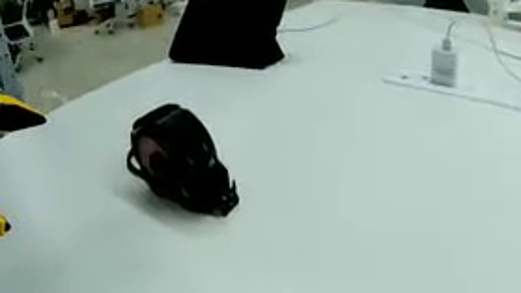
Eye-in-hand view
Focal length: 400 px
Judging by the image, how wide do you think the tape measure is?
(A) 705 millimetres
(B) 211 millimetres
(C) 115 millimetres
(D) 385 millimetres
C
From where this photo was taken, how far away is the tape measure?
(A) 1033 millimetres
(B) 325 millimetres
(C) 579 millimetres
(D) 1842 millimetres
B
